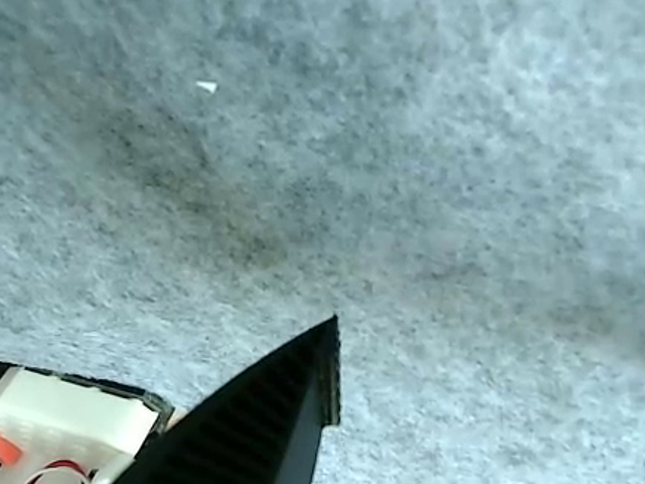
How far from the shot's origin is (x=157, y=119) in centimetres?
11.6

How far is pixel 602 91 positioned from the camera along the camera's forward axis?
8.0 centimetres

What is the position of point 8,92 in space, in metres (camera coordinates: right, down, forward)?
(-0.056, -0.027, 0.126)

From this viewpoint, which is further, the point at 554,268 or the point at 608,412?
the point at 608,412

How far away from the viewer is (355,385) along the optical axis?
0.542 ft

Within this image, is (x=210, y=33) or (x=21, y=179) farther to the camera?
(x=21, y=179)

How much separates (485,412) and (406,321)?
1.39 inches

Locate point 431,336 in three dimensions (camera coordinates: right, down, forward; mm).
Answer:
(22, 20, 136)

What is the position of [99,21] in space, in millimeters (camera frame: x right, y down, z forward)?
(-33, -33, 104)

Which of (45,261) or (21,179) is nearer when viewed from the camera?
(21,179)

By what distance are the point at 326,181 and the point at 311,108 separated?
0.048 feet

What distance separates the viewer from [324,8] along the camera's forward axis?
87 mm

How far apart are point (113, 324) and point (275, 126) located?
0.104 m

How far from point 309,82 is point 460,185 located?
0.090 feet

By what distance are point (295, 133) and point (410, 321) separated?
49 millimetres

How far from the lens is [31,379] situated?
0.232 meters

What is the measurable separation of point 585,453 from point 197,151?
11.0cm

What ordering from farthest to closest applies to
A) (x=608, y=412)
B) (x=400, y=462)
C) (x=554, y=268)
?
(x=400, y=462) → (x=608, y=412) → (x=554, y=268)

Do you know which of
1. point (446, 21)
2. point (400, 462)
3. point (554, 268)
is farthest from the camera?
point (400, 462)

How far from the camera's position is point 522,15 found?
77mm

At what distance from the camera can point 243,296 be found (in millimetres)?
150

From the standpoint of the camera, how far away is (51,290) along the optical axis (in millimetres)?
185

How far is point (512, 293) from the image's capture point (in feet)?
0.380
